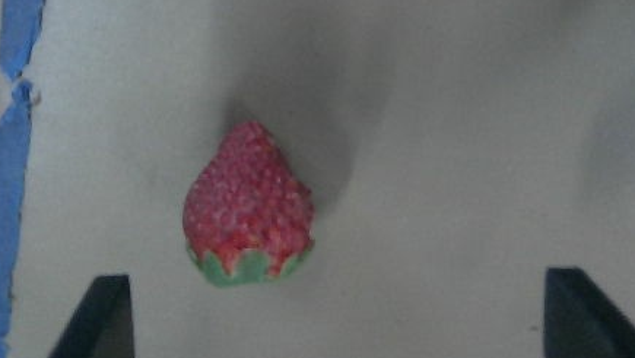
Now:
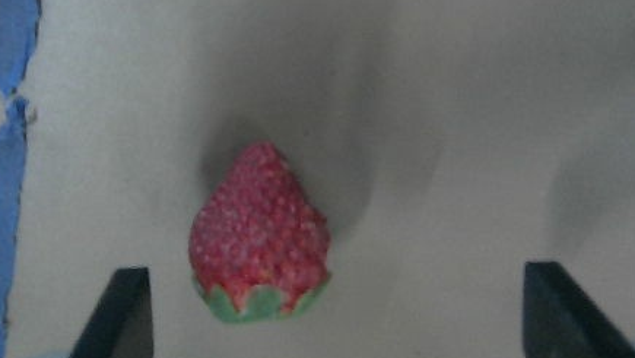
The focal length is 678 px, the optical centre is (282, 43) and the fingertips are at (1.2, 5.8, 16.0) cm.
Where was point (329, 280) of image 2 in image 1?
[313, 246]
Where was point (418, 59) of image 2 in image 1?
[394, 42]
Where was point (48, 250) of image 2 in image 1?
[52, 226]
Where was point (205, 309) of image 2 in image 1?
[198, 273]
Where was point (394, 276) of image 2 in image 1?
[375, 245]
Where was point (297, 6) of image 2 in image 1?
out of view
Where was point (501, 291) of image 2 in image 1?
[475, 259]
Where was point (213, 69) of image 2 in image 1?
[205, 52]
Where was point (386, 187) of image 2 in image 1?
[366, 162]
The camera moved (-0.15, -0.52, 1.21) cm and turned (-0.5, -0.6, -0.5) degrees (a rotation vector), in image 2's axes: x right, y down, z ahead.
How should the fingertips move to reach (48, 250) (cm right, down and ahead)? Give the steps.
Same point in image 1: (52, 226)
Lens distortion: small
Without the rotation = (52, 226) rotated by (0.5, 0.6, 0.5) degrees = (59, 217)
Parallax in y = 217 - 250 = -33 px
Pixels from centre = 217 - 43 = 174 px
Depth = (focal length * move down - pixels from centre * move ahead) / parallax = (678 * (-0.52) - 174 * 1.21) / (-33) = (-352.56 - 210.54) / (-33) = -563.1 / (-33) = 17.1 cm
Right of the camera = (x - centre x) * depth / focal length = (48 - 282) * 17.1 / 678 = -5.9 cm
Down from the camera = (y - centre y) * depth / focal length = (250 - 43) * 17.1 / 678 = 5.2 cm
From the fingertips = (right, down, depth) - fingertips = (-5.9, 5.2, 17.1) - (1.2, 5.8, 16.0) = (-7.1, -0.6, 1.1) cm
Would the fingertips close on that exact spot? no
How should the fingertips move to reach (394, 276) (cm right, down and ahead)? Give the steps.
Same point in image 1: (375, 245)
Lens distortion: small
Without the rotation = (375, 245) rotated by (0.5, 0.6, 0.5) degrees = (380, 240)
Parallax in y = 240 - 276 = -36 px
Pixels from centre = 240 - 43 = 197 px
Depth = (focal length * move down - pixels from centre * move ahead) / parallax = (678 * (-0.52) - 197 * 1.21) / (-36) = (-352.56 - 238.37) / (-36) = -590.93 / (-36) = 16.4 cm
Right of the camera = (x - centre x) * depth / focal length = (394 - 282) * 16.4 / 678 = 2.7 cm
Down from the camera = (y - centre y) * depth / focal length = (276 - 43) * 16.4 / 678 = 5.6 cm
From the fingertips = (right, down, depth) - fingertips = (2.7, 5.6, 16.4) - (1.2, 5.8, 16.0) = (1.5, -0.2, 0.4) cm
Would the fingertips close on that exact spot? yes
